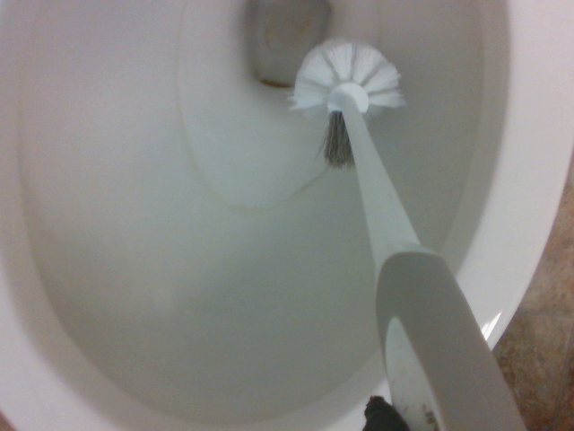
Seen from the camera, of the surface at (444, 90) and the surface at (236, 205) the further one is the surface at (236, 205).
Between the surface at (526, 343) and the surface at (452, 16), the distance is 19.3 inches.
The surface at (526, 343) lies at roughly 27.1 inches from the camera.
